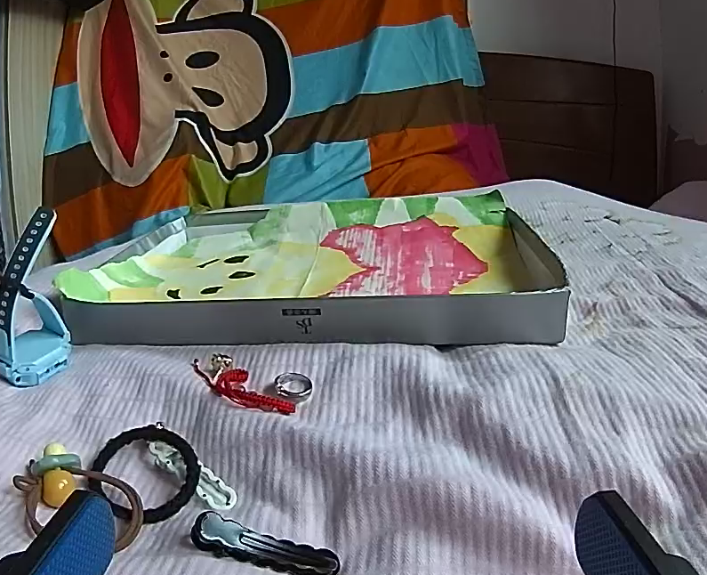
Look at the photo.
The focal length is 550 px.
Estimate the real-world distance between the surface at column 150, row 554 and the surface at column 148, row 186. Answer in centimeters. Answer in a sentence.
The surface at column 150, row 554 and the surface at column 148, row 186 sit about 129.0 cm from each other.
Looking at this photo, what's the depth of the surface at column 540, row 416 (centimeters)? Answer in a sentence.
The surface at column 540, row 416 has a depth from the camera of 22.7 cm.
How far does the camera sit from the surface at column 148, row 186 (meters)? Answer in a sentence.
Relative to the camera, the surface at column 148, row 186 sits at a depth of 1.327 m.
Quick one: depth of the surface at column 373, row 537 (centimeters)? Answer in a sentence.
The surface at column 373, row 537 lies at roughly 18.8 cm from the camera.
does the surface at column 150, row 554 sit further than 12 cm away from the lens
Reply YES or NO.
YES.
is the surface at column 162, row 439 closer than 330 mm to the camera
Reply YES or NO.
YES.
